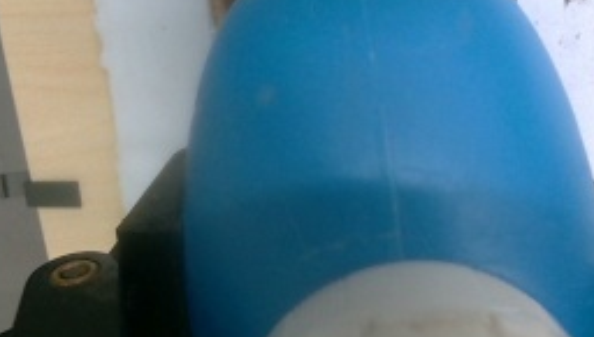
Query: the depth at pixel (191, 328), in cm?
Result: 8 cm
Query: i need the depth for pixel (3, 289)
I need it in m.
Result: 1.19 m
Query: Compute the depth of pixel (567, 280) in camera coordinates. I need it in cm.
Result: 7 cm
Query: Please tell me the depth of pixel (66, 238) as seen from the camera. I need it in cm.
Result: 41 cm
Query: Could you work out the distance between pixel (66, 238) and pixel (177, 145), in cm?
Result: 13 cm
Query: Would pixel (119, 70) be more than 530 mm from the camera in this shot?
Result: no
